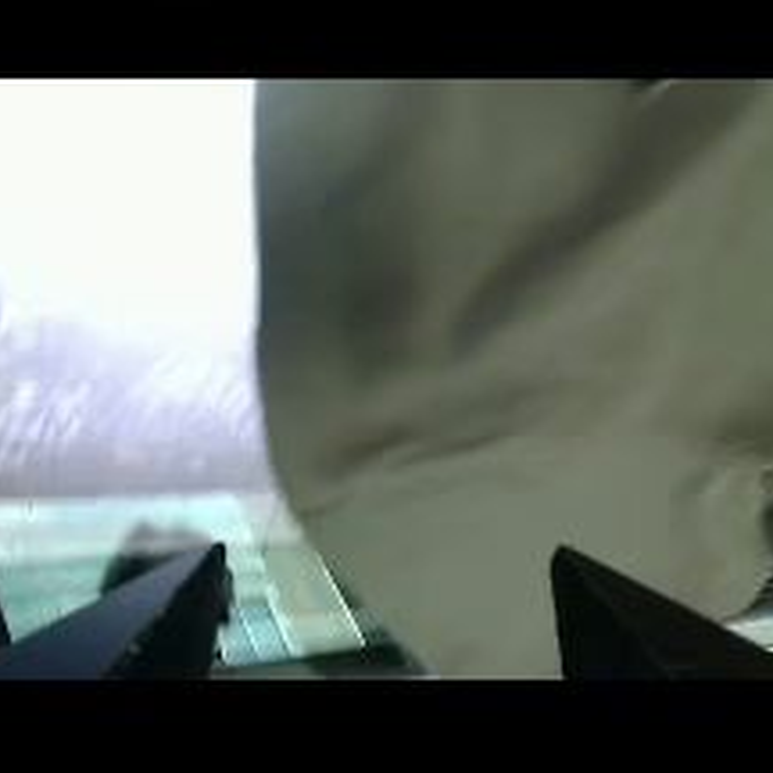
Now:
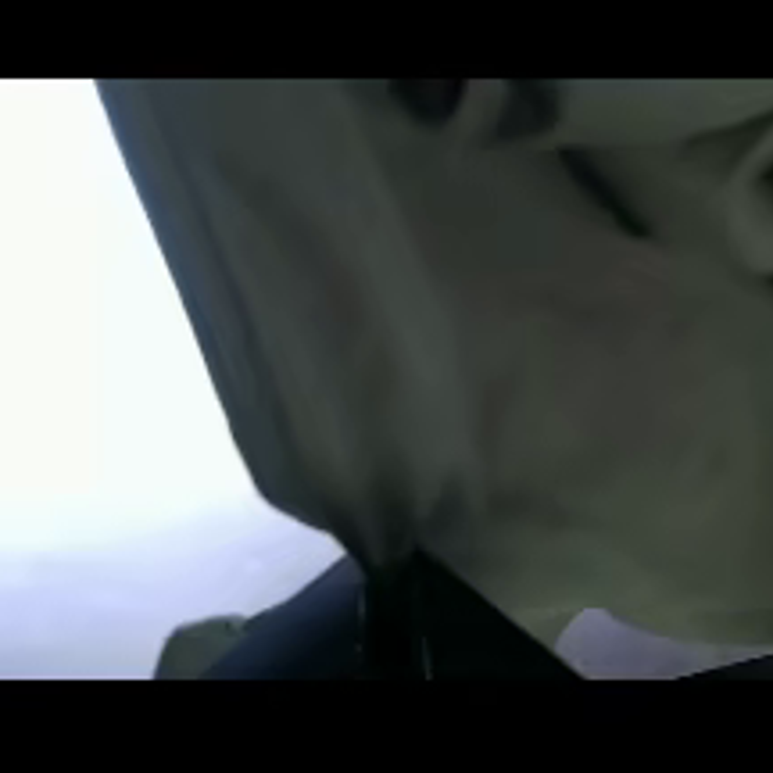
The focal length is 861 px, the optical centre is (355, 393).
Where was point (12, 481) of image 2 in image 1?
[134, 208]
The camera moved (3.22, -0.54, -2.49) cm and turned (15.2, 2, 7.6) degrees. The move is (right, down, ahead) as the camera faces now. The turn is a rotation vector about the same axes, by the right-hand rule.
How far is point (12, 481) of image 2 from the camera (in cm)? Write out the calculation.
In image 1: (134, 208)
Lens distortion: small
Corrected for the turn = (134, 208) rotated by (-15.2, -2, -7.6) degrees = (98, 470)
Disparity in x = 98 - 12 = 86 px
Pixels from centre = 98 - 355 = -257 px
Depth = (focal length * move right - pixels from centre * move ahead) / disparity = (861 * 3.22 - (-257) * (-2.49)) / 86 = (2772.42 - 639.93) / 86 = 2132.49 / 86 = 24.8 cm
